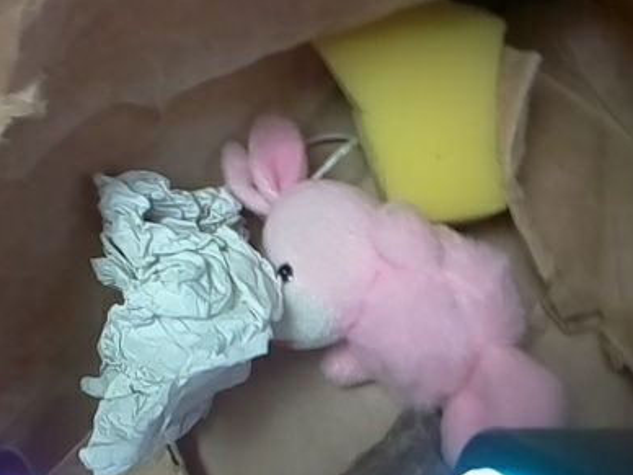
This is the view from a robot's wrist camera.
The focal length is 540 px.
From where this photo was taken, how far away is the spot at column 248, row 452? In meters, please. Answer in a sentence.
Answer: Relative to the camera, the spot at column 248, row 452 sits at a depth of 0.147 meters.
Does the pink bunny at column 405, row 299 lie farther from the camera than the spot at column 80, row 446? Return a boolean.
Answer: False
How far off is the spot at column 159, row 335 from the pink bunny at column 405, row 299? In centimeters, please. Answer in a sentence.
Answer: The distance separating the pink bunny at column 405, row 299 and the spot at column 159, row 335 is roughly 5.4 centimeters.
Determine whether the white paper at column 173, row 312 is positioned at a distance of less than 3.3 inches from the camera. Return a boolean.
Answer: False
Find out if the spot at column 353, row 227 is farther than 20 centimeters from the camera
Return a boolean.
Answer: False
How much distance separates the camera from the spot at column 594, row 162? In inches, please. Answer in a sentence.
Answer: Along the camera's viewing axis, the spot at column 594, row 162 is 6.1 inches out.
